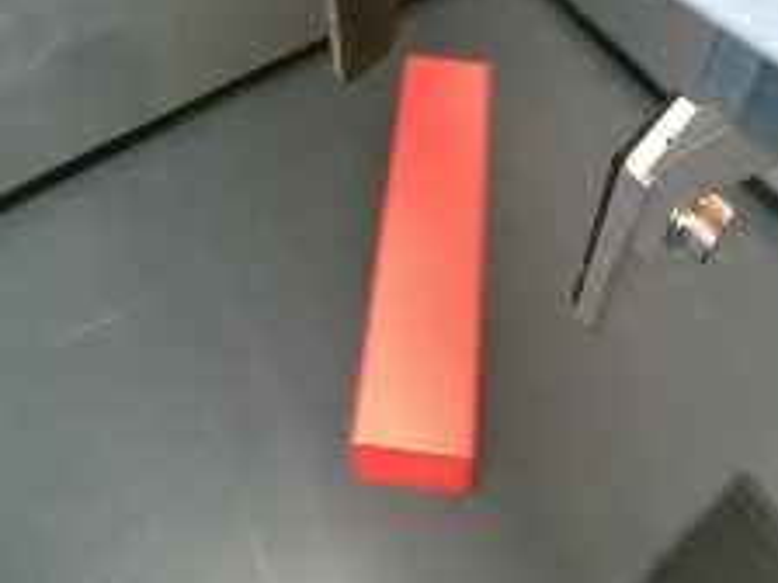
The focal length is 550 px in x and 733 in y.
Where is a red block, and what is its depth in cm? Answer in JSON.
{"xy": [415, 425], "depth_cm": 17.7}
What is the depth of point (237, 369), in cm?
21.3
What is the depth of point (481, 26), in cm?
31.9
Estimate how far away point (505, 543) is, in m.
0.19
